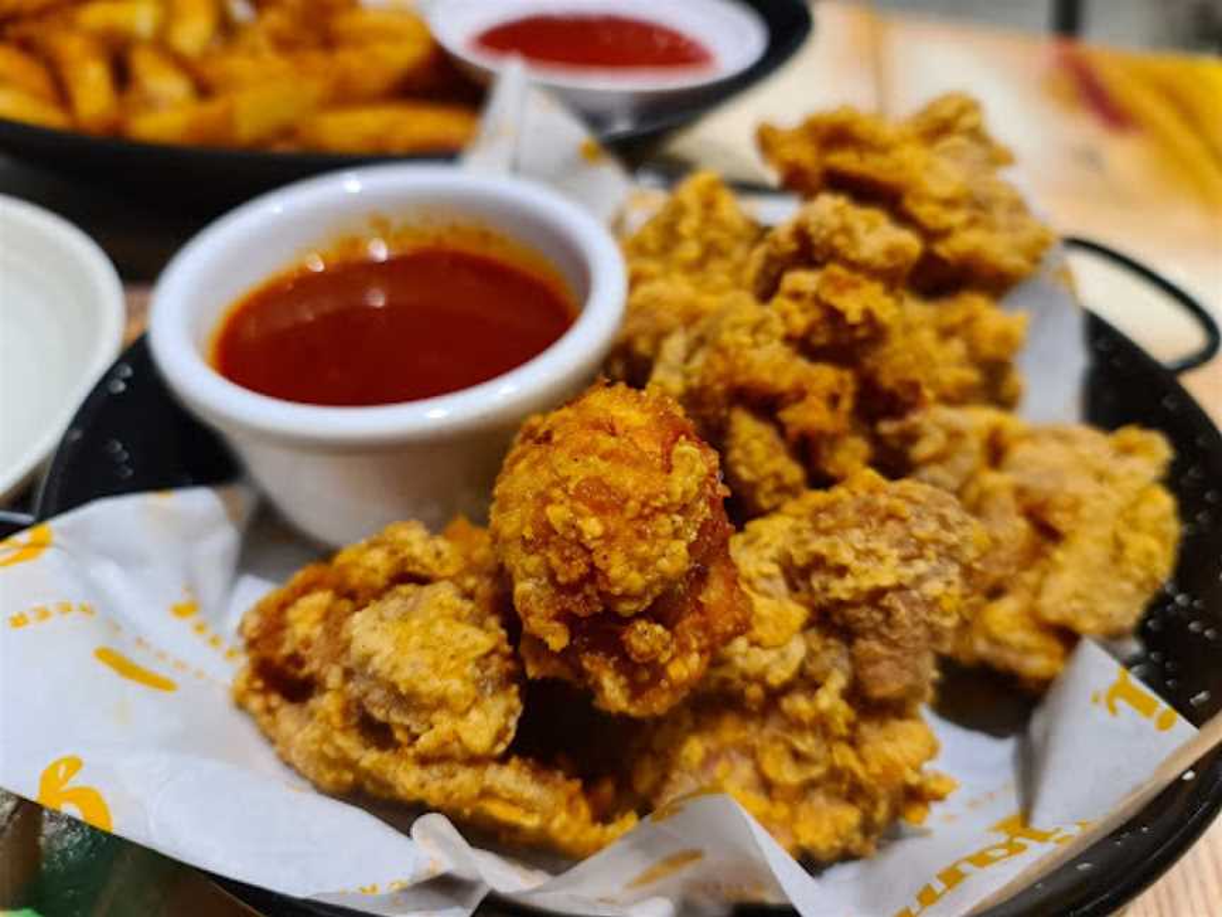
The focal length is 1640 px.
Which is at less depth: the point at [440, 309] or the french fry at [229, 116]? the point at [440, 309]
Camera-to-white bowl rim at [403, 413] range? 25.9 cm
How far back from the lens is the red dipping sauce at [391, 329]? 29.2 cm
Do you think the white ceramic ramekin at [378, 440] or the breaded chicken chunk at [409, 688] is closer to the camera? the breaded chicken chunk
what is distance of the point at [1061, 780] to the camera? 24.2 cm
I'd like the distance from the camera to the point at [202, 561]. 27.7 cm
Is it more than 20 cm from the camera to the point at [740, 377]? yes
